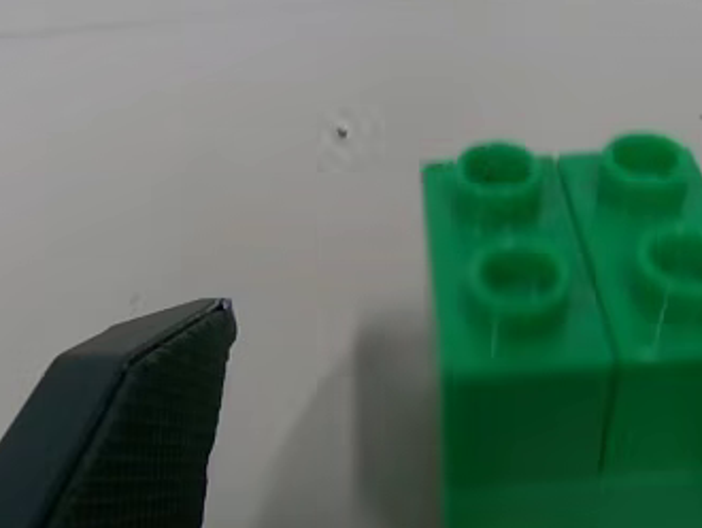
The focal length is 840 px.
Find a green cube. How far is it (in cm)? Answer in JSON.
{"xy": [696, 337], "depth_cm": 8.2}
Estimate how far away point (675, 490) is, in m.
0.095
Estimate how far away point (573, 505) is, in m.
0.096
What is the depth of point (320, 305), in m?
0.138
